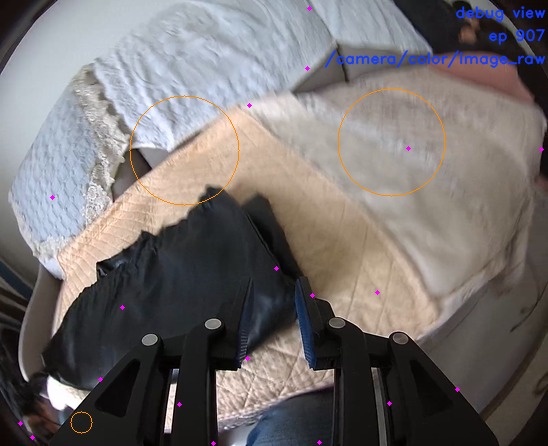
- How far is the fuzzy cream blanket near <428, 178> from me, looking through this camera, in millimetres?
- Somewhere near 210 mm.
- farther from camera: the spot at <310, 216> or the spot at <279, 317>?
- The spot at <310, 216> is the more distant one.
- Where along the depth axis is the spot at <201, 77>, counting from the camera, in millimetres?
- That's 435 mm.
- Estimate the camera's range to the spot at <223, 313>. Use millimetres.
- 84 mm from the camera.
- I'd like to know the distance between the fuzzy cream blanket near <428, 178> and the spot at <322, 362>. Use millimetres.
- 260 mm
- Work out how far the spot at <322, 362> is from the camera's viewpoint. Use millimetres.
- Looks like 64 mm.
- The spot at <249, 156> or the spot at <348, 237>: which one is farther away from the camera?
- The spot at <249, 156>, it's more distant.
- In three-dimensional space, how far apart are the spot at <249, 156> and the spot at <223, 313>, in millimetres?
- About 360 mm apart.
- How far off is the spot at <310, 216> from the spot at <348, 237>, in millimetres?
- Estimated: 56 mm.
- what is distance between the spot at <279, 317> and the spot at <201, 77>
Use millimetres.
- roughly 592 mm
